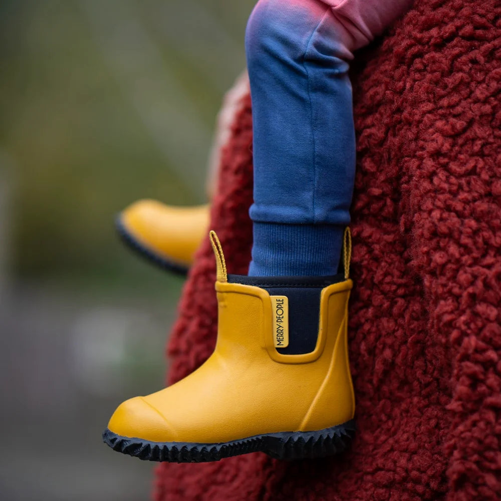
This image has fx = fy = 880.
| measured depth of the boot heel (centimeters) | 59.3 |
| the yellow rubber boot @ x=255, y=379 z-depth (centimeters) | 60.0 |
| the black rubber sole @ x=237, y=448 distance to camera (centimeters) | 58.8 |
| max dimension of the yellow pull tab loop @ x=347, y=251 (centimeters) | 3.8 |
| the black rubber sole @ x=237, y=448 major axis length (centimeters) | 16.4 |
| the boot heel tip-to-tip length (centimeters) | 6.4 |
